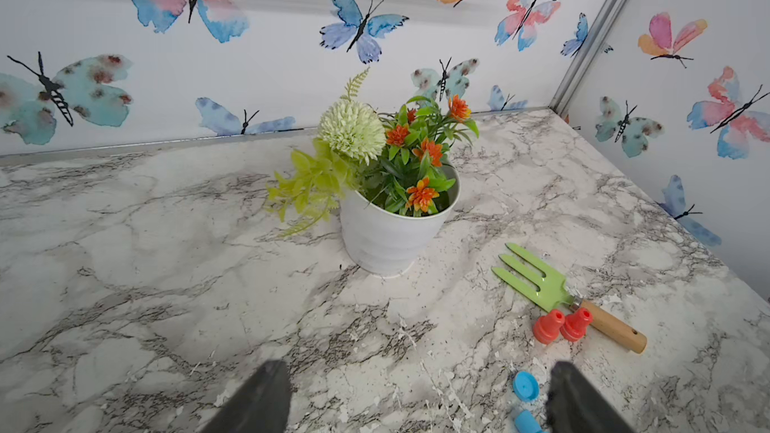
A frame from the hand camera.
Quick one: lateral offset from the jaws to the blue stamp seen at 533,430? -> right by 4.4 in
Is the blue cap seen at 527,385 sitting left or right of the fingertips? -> right
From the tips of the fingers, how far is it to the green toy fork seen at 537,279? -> 17.2 in
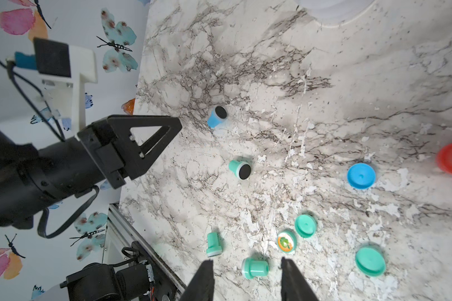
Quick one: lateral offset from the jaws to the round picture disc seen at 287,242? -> right by 2.3 in
